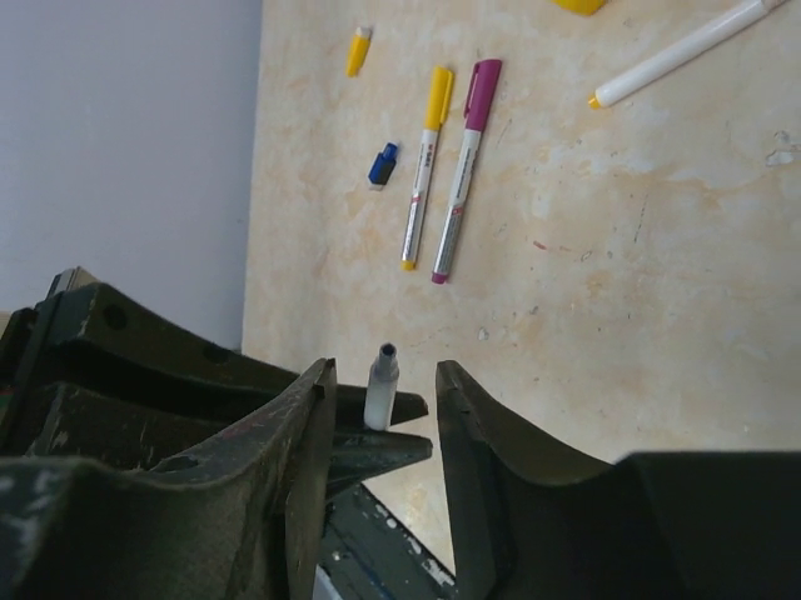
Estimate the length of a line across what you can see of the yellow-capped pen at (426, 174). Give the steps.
Physical span ≈ 13.7 cm
Edges: (410, 269), (444, 68)
Span in the image = √((444 − 410)² + (269 − 68)²) = 204 px
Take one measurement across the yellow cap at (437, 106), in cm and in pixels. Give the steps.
Physical span ≈ 4.0 cm
Edges: (434, 130), (444, 67)
Span in the image = √((444 − 434)² + (130 − 67)²) = 64 px
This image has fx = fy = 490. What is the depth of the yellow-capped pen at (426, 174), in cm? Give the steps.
Distance from the camera = focal length × physical span ÷ span in the image = 490 × 13.7 ÷ 204 = 32.9 cm
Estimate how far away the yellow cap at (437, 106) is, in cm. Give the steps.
Distance from the camera = focal length × physical span ÷ span in the image = 490 × 4.0 ÷ 64 = 30.6 cm
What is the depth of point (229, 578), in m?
0.060
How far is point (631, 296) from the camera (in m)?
0.221
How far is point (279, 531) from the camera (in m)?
0.077
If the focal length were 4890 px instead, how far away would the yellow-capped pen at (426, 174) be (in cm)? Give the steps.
Distance from the camera = focal length × physical span ÷ span in the image = 4890 × 13.7 ÷ 204 = 328.4 cm
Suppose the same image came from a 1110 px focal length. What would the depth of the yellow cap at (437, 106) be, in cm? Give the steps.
Distance from the camera = focal length × physical span ÷ span in the image = 1110 × 4.0 ÷ 64 = 69.4 cm
